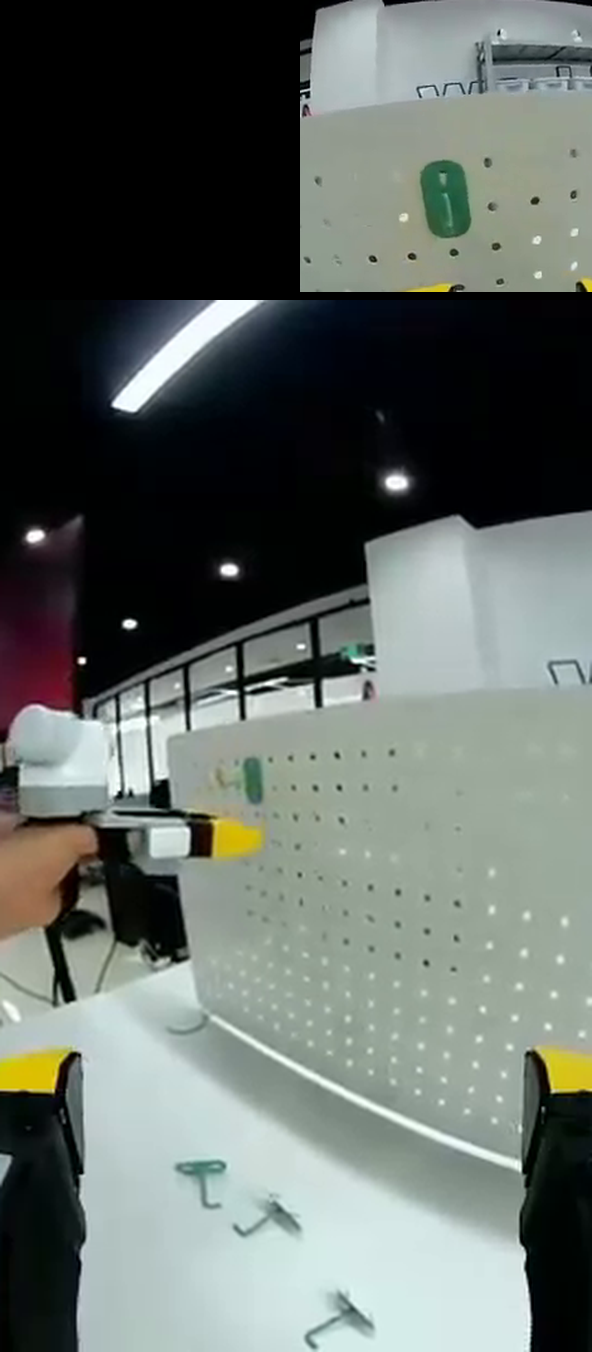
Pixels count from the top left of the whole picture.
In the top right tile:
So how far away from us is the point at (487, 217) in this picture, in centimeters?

It's about 15.0 cm away.

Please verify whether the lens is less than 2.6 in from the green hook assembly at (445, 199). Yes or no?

no

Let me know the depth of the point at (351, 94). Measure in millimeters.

I'd estimate 2330 mm.

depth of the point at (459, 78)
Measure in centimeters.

About 258.6 cm from the camera.

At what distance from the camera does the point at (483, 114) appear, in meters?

The depth is 0.147 m.

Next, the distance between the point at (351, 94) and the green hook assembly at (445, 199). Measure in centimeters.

~240.8 cm

